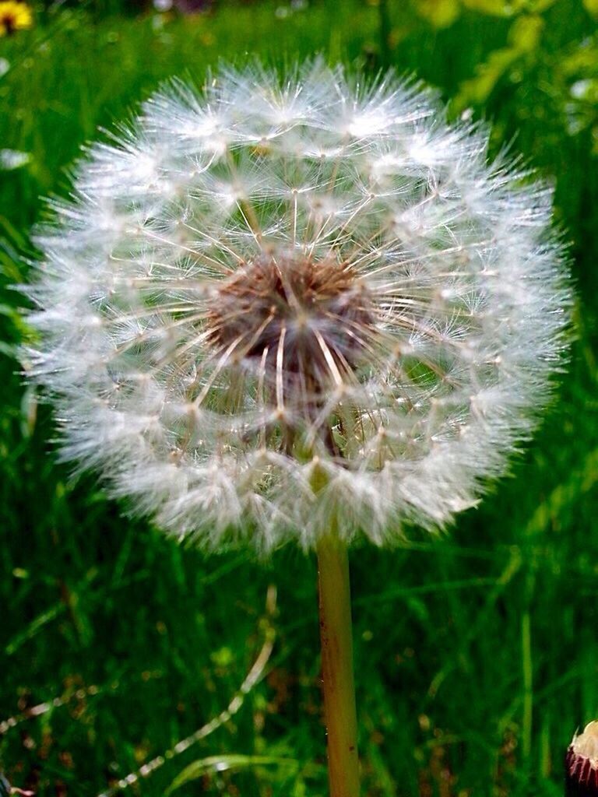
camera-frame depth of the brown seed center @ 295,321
14.6cm
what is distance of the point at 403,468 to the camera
15.2cm
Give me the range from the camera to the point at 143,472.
15.5cm
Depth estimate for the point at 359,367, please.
15.1cm
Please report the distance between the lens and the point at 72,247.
16.5cm
